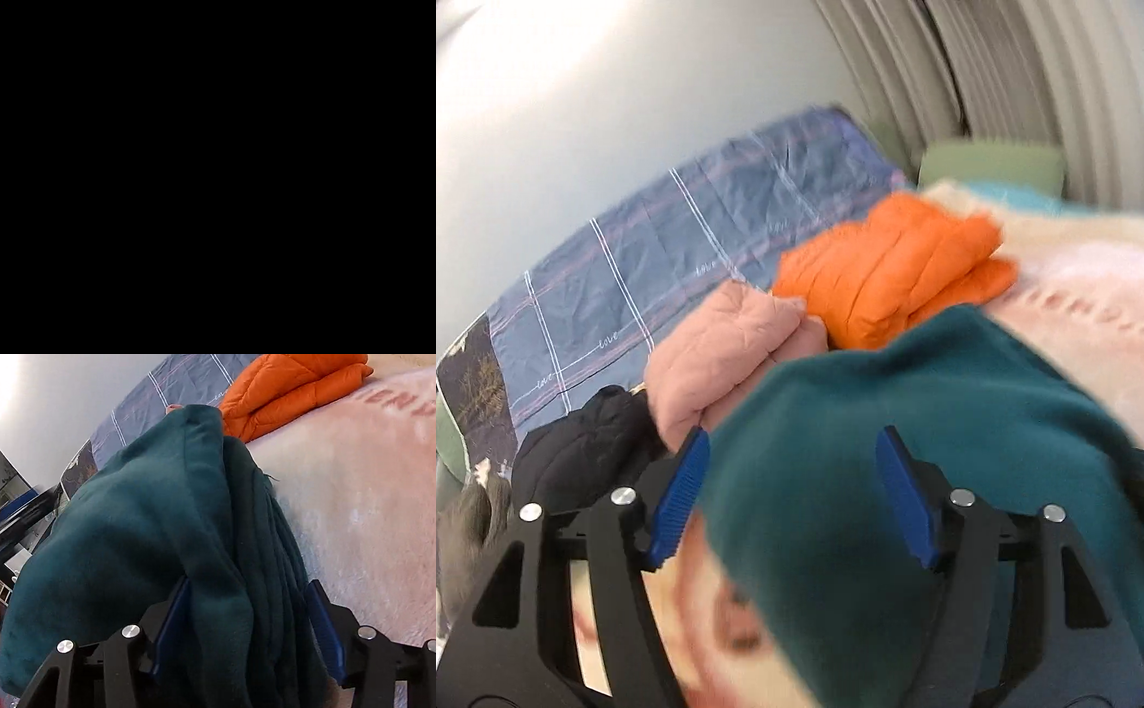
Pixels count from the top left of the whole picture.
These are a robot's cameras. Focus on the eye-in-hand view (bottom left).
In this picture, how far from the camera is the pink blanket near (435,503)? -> 9.3 cm
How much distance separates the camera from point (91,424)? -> 133.2 cm
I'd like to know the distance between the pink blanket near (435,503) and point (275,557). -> 9.9 cm
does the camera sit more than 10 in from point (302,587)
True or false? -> false
